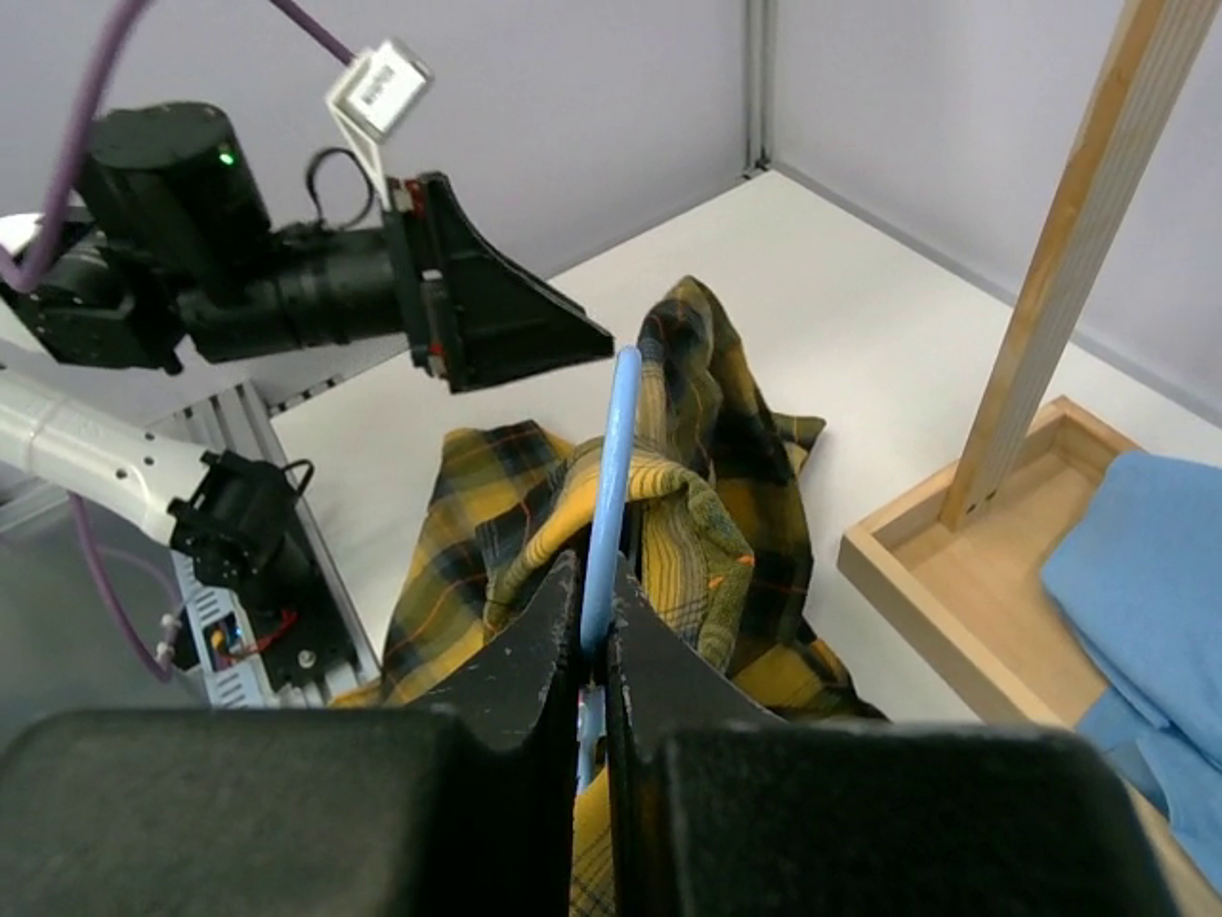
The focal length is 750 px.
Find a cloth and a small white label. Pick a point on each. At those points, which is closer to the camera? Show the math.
Cloth: at (728, 562), depth ≈ 19.3 cm
Small white label: at (392, 81), depth ≈ 34.1 cm
Depths: 19.3 < 34.1
Answer: cloth
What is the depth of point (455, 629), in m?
0.546
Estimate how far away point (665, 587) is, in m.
0.194
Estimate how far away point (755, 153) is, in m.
1.027
